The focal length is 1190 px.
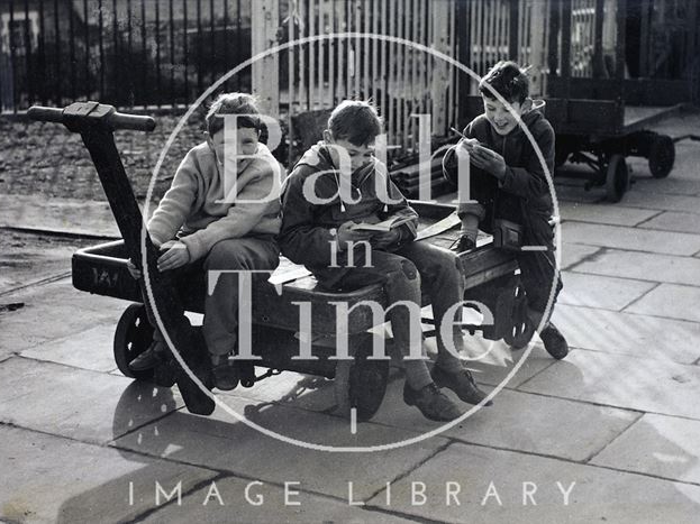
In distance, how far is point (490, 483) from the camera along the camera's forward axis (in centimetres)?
464

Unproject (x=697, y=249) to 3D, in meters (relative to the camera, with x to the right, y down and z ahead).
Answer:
(2.56, -0.09, 8.80)

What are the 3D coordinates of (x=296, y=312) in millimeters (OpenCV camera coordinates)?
(-226, 212, 5004)

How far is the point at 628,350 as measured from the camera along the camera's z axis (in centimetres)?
633

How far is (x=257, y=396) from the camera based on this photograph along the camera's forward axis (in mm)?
5660

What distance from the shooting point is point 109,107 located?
467 cm

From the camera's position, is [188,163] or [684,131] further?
[684,131]

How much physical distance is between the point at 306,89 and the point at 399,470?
7.29 metres

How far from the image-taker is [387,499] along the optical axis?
14.8 feet

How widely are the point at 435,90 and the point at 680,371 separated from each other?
6.64 metres

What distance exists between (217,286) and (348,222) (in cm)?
68

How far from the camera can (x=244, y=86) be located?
16.2 m

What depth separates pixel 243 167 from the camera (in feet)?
17.1

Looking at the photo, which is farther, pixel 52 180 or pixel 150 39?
pixel 150 39

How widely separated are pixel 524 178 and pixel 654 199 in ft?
17.5

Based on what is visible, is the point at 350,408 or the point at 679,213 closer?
the point at 350,408

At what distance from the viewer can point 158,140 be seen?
13.9 metres

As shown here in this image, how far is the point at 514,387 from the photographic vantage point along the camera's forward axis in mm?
5793

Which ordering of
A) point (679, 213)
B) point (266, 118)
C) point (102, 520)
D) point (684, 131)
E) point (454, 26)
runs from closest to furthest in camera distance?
point (102, 520)
point (266, 118)
point (679, 213)
point (454, 26)
point (684, 131)

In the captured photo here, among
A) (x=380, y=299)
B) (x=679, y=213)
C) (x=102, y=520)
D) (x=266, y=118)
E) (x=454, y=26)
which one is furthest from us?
(x=454, y=26)

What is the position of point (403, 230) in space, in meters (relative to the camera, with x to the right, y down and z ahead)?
(0.24, -0.14, 5.36)

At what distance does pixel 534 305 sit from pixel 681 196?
5.28 m

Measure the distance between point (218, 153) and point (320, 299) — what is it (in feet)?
2.67
